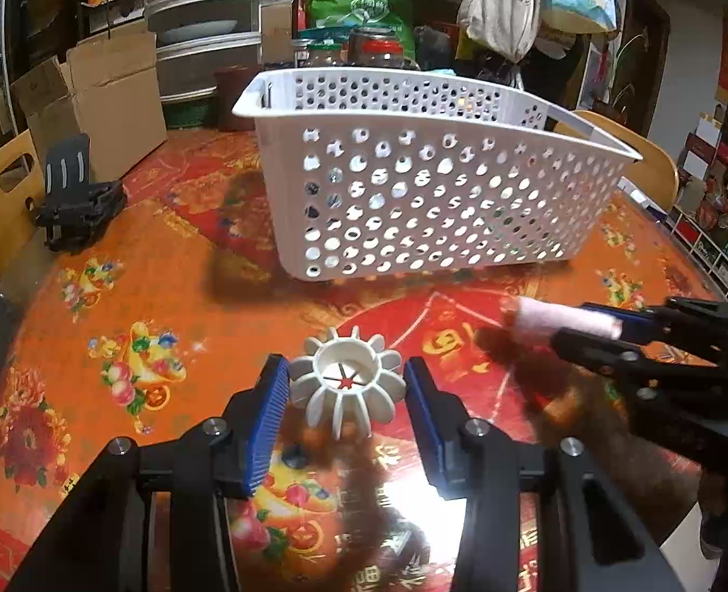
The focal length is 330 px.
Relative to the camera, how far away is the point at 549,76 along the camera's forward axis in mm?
982

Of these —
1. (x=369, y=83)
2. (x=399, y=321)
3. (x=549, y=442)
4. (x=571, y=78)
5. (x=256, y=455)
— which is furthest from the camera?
(x=571, y=78)

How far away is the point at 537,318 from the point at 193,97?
0.757m

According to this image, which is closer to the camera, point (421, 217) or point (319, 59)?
point (421, 217)

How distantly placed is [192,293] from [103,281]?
4.47 inches

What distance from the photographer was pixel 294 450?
0.575 ft

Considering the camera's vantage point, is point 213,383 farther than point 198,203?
No

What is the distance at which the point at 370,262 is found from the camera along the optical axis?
0.834 ft

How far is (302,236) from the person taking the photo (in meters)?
0.219

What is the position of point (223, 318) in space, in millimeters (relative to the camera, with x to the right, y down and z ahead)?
(-109, 18, 240)

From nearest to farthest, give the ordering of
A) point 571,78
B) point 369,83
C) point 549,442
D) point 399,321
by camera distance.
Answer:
point 549,442, point 399,321, point 369,83, point 571,78

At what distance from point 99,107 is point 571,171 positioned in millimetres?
591

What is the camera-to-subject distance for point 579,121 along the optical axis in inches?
11.05

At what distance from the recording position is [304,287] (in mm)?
271

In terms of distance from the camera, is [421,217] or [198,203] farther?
[198,203]

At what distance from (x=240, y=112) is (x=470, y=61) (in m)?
1.519

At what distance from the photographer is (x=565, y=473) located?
0.060 m

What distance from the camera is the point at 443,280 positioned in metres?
0.291

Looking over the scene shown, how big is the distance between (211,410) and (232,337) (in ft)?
0.205

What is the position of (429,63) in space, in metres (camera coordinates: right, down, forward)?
(0.318, -1.055, 1.209)

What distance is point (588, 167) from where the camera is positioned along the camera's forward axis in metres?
0.205

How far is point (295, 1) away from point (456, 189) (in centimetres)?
125.1

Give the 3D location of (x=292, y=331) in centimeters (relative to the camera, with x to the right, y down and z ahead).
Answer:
(-5.3, 2.6, 23.7)
